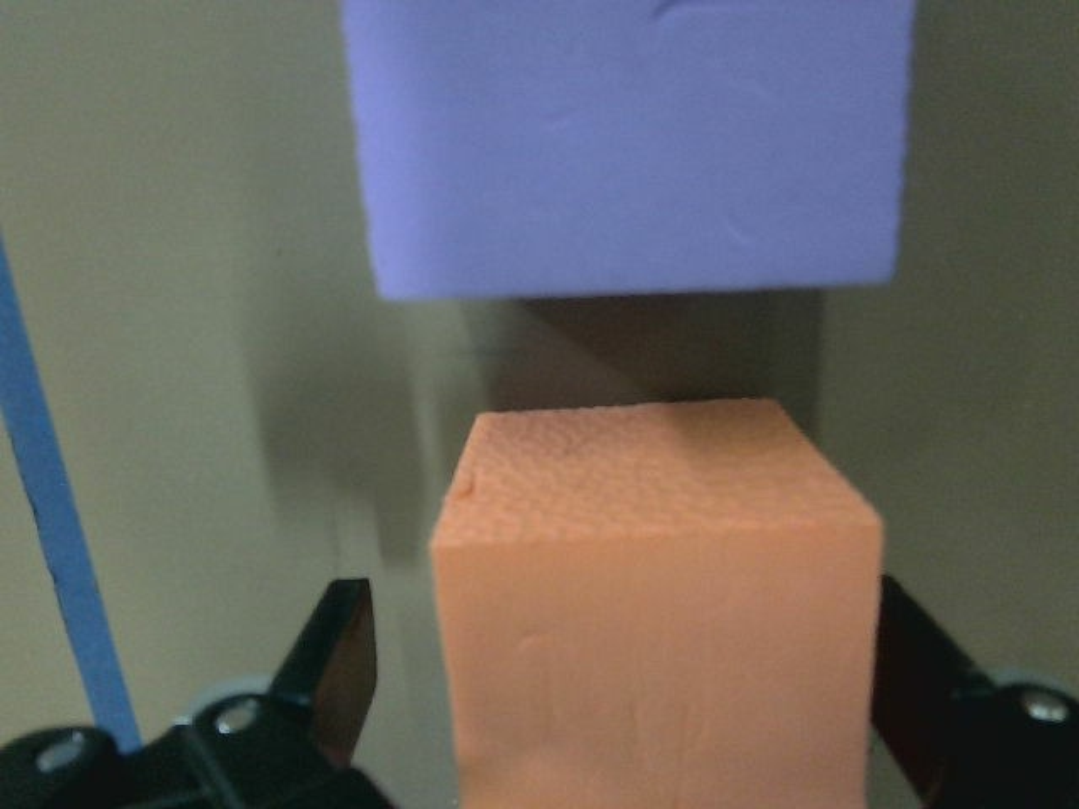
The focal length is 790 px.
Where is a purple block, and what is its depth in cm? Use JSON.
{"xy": [633, 145], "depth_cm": 8.6}
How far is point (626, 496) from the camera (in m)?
0.115
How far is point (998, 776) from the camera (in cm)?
8.3
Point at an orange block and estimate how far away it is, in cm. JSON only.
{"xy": [656, 575], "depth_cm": 10.5}
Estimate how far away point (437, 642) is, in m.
0.175
